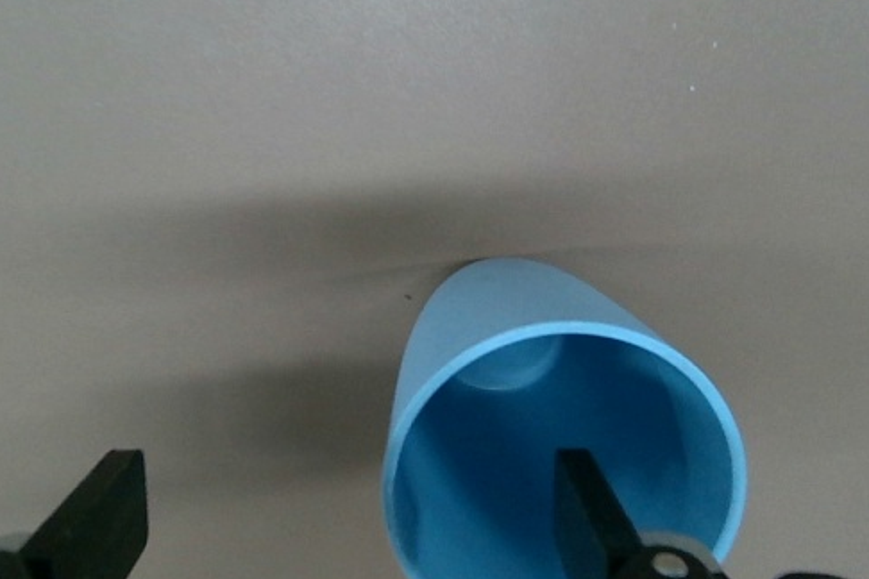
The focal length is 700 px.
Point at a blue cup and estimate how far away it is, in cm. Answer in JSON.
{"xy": [526, 365], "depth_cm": 24.6}
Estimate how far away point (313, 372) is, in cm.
24.7
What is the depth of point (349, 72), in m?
0.227
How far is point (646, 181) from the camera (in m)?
0.235
